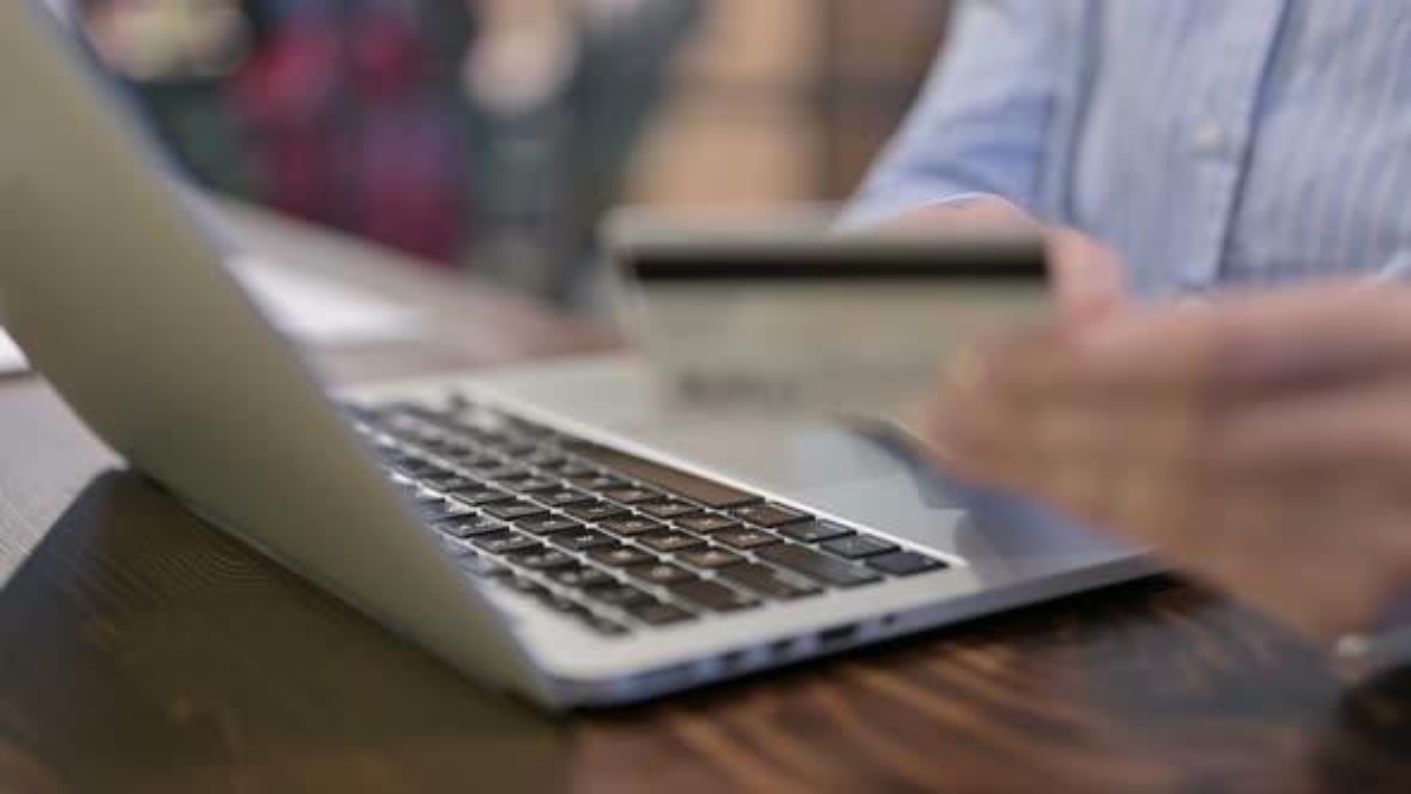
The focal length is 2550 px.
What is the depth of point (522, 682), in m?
0.683
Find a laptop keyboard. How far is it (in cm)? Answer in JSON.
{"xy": [611, 524], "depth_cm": 80.1}
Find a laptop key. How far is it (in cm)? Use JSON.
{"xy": [819, 565], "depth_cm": 75.1}
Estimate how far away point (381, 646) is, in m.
0.735
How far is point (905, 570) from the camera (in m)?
0.750
